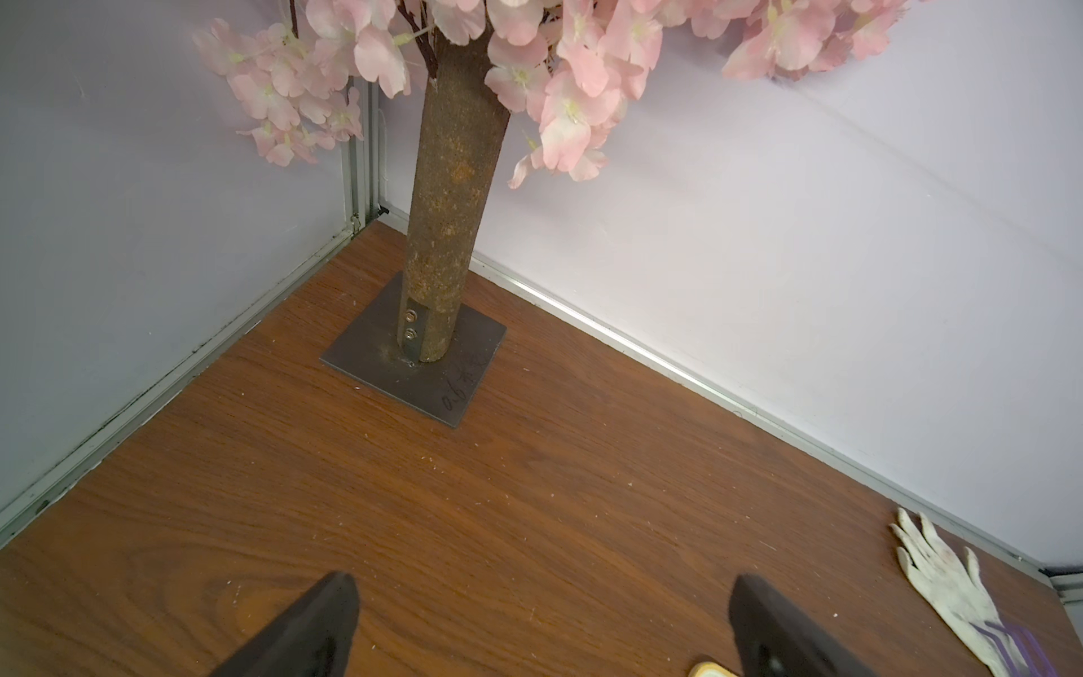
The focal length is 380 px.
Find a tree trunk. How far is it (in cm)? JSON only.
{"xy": [464, 118], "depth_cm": 21.7}
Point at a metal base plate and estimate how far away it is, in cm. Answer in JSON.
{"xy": [434, 386], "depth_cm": 38.5}
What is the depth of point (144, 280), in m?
0.302
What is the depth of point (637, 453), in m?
0.430
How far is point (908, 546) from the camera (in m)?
0.492
